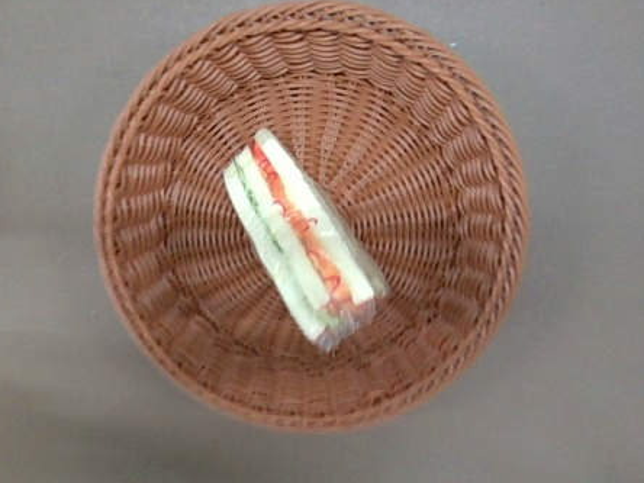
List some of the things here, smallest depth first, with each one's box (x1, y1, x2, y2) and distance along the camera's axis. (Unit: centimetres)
1. wrapped sandwich: [223, 129, 389, 351], 32.2 cm
2. brown wicker basket: [96, 0, 528, 431], 39.9 cm

